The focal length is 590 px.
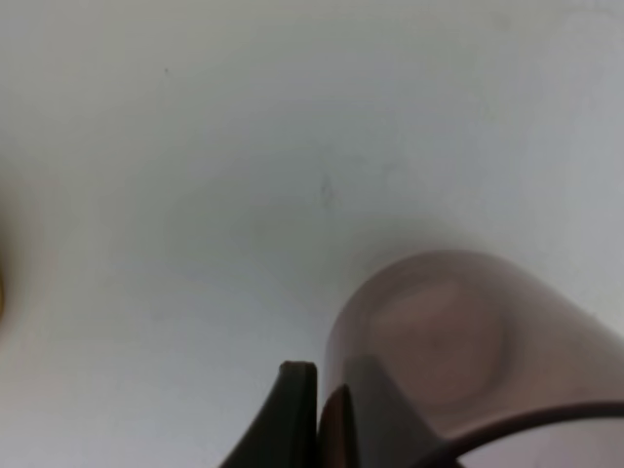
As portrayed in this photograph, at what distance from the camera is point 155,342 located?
195mm

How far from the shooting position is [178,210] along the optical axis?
185mm

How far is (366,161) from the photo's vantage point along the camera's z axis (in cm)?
17.9

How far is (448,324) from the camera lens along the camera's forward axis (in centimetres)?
19.3

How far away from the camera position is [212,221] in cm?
18.5

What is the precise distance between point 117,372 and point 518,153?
5.71 inches

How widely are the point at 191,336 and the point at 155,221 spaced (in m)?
0.039

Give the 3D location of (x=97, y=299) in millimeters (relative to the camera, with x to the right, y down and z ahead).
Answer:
(-68, 22, 193)

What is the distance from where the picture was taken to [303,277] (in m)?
0.187

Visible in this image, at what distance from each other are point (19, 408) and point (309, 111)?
14.0 centimetres

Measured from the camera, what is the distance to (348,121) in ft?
0.579

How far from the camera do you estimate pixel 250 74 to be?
0.175 metres

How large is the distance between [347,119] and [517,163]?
2.04 inches

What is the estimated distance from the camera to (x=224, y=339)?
193 mm

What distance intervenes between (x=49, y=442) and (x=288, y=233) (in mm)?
111

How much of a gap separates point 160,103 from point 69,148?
3.2cm

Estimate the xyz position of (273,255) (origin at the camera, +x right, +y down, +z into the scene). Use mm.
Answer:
(-11, 7, 186)

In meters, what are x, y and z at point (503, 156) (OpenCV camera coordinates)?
(0.057, -0.023, 0.176)
